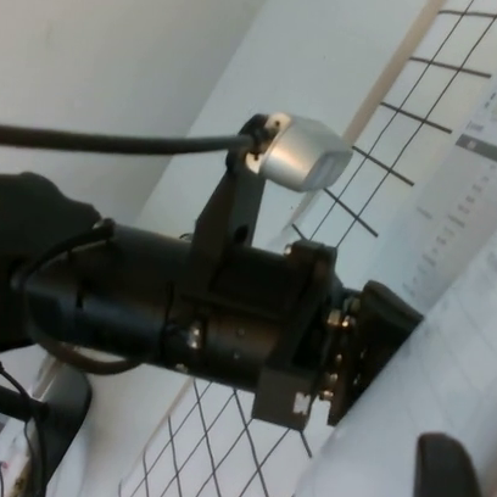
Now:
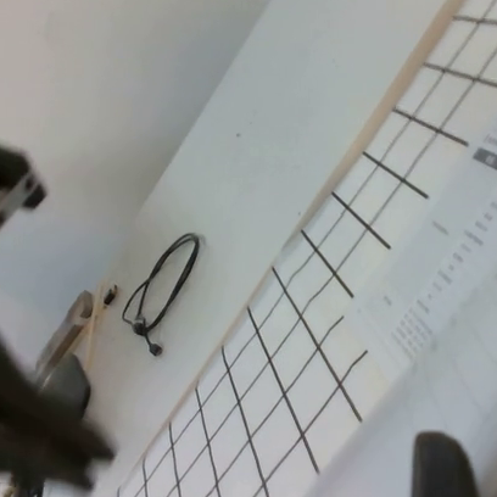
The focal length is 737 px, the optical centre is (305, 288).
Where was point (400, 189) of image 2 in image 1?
[387, 179]
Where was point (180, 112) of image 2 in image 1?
[177, 117]
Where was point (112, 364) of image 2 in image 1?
hidden
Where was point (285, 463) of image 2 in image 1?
[279, 448]
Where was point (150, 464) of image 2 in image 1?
[150, 457]
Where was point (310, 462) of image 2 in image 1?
[303, 449]
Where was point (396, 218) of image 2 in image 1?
[383, 207]
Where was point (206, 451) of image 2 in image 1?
[204, 441]
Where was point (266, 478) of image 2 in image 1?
[260, 463]
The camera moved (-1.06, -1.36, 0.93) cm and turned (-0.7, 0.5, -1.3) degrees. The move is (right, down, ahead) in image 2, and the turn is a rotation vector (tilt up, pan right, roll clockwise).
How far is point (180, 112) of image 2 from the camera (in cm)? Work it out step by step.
Match in image 1: (177, 117)
Lens distortion: small
With the camera's turn undone = (177, 117) rotated by (0.7, -0.5, 1.3) degrees = (174, 104)
Parallax in y = 104 − 112 = -8 px, too small to triangulate
Depth by eye ≈ 116.5 cm
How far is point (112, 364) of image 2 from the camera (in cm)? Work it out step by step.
Match in image 1: hidden, so can't triangulate
Depth by eye ≈ 87.5 cm
